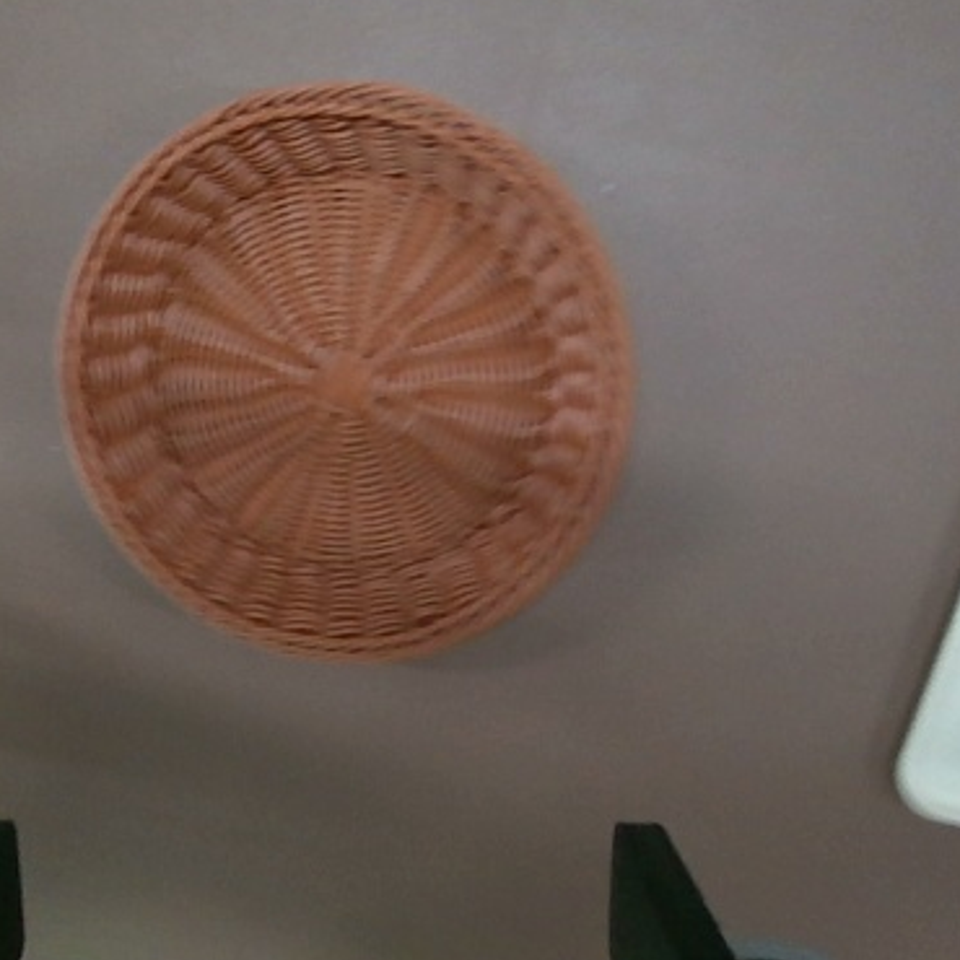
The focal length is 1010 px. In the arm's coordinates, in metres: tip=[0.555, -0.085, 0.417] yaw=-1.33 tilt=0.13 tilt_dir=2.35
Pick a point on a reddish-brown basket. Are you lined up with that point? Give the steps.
Reddish-brown basket: pixel (343, 369)
Spot straight below the gripper: (451, 445)
Gap right in the image ≈ -0.059 m
Gap up in the image ≈ 0.041 m
Image right, in the arm's axes = (cos(yaw), sin(yaw)) = (cos(-1.33), sin(-1.33)) = (0.238, -0.971)
Image up, in the arm's axes = (-sin(yaw), cos(yaw)) = (0.971, 0.238)
Move = gap right × image right + gap up × image up = -0.059 × (0.238, -0.971) + 0.041 × (0.971, 0.238) = (0.026, 0.067) m
Target = tip + move = (0.555, -0.085) + (0.026, 0.067) = (0.581, -0.018) m
Distance to move = √(0.026² + 0.067²) = 0.072 m
Lined up (within 0.02 m)? 0.072 ≥ 0.02, so no
